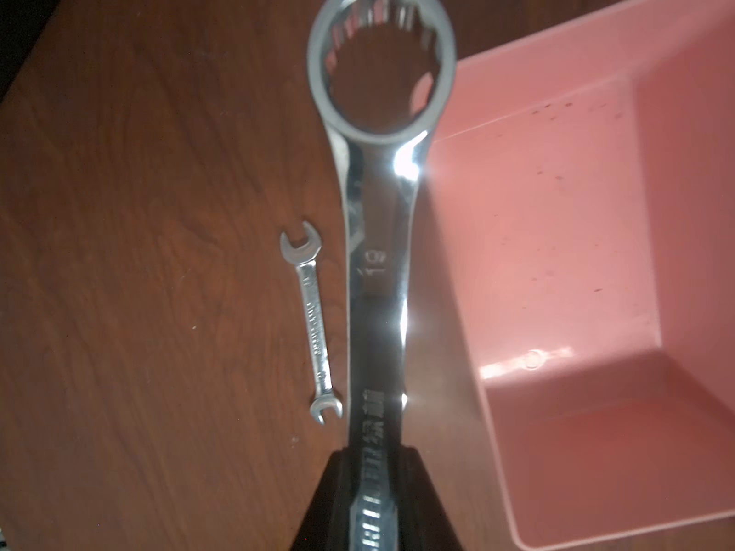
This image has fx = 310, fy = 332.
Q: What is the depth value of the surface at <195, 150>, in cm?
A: 23.7 centimeters
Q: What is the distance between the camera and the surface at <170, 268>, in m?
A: 0.257 meters
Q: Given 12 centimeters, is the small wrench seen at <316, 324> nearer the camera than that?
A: Nope
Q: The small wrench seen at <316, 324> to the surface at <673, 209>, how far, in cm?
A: 26.0 centimeters
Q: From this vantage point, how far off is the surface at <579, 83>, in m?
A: 0.196 meters
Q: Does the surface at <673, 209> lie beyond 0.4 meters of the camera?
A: Nope
